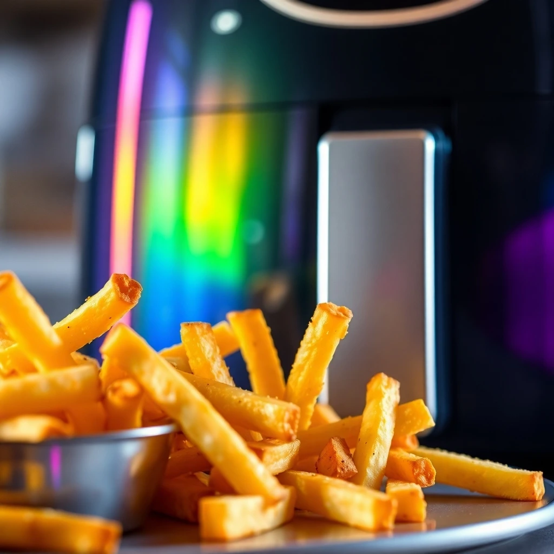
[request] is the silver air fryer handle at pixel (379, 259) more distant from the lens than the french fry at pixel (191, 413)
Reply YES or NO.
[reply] YES
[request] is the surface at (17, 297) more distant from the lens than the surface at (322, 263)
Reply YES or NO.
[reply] NO
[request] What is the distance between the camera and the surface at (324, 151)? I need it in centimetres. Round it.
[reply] 56 cm
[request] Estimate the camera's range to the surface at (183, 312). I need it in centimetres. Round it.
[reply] 58 cm
